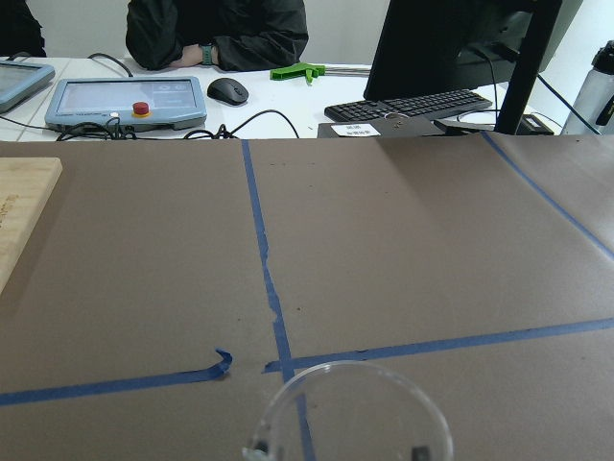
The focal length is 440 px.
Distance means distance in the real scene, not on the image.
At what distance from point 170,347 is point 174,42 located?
98.7cm

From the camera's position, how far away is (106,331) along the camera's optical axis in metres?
0.368

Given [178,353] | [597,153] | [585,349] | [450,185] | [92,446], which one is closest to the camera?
[92,446]

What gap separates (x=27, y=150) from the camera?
1.876 ft

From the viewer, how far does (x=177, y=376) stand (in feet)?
1.120

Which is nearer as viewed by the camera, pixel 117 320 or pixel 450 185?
pixel 117 320

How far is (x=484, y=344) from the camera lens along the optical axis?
39.5 cm

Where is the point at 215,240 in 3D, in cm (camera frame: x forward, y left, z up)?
(47.4, 9.9, -1.2)

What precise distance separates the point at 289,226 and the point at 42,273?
248 mm

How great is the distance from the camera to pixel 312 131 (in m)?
0.941

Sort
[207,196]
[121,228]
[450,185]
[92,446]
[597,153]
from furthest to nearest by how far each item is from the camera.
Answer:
[597,153] → [450,185] → [207,196] → [121,228] → [92,446]

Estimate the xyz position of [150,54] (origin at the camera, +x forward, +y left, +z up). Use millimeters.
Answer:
(1116, 398, 440)

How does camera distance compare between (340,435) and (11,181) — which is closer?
(340,435)

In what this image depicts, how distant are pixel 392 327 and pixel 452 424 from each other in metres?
0.095

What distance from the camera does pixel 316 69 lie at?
120.6 centimetres

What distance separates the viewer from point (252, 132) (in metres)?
0.909

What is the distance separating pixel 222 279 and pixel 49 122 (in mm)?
604

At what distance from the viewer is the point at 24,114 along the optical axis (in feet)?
2.897

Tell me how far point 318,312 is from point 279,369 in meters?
0.070

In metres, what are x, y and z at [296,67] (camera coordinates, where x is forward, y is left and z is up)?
(1.204, 0.030, 0.437)

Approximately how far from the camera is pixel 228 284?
425mm

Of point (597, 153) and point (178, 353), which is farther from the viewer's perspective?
point (597, 153)

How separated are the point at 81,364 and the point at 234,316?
0.125 metres
